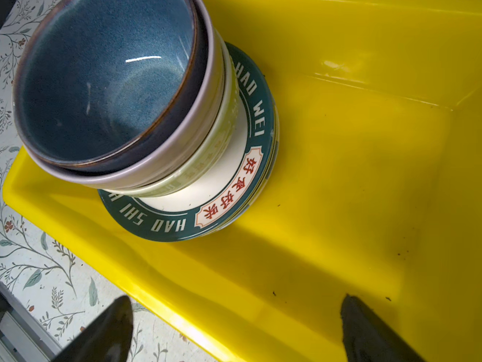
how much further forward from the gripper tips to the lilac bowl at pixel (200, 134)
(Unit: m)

0.09

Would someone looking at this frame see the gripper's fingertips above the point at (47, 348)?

yes

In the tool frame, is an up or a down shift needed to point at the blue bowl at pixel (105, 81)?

up

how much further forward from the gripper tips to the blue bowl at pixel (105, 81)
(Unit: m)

0.17

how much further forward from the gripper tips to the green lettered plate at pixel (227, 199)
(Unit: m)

0.12

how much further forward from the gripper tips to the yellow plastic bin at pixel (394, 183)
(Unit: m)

0.13

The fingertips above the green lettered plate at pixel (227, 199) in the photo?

no

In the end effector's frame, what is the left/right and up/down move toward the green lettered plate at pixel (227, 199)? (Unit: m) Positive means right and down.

(-0.01, 0.03)

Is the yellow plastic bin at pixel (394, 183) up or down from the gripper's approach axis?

down

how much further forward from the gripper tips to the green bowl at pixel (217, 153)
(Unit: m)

0.11

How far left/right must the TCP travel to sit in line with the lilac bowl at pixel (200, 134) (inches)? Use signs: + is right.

-1

